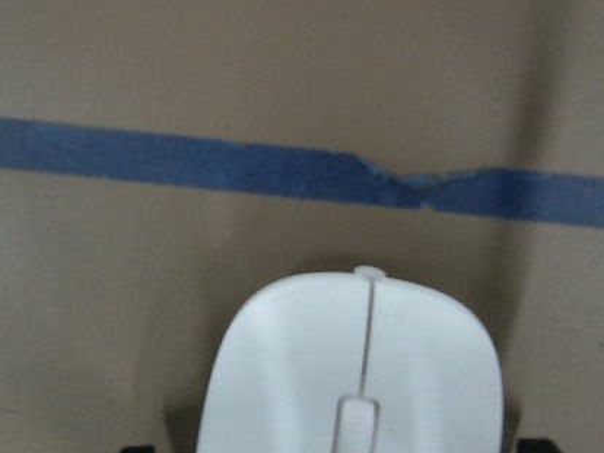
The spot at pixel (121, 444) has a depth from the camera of 15.4 centimeters.
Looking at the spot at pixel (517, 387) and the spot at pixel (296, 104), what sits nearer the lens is the spot at pixel (296, 104).
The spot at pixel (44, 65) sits 12.4 centimeters from the camera.
